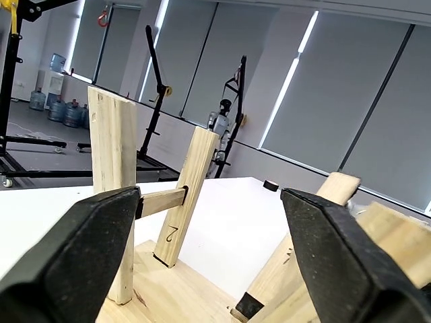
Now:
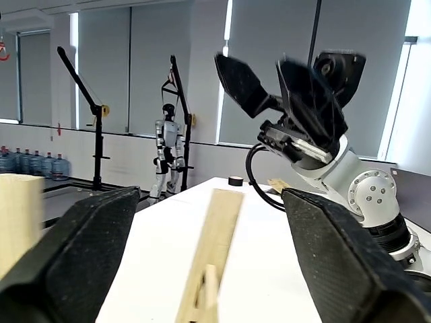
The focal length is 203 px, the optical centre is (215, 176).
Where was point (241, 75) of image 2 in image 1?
moved
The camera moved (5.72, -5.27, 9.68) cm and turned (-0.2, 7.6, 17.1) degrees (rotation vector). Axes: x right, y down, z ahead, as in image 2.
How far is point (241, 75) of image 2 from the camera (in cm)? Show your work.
In image 1: it moved, so can't triangulate
Depth by eye ≈ 17.5 cm
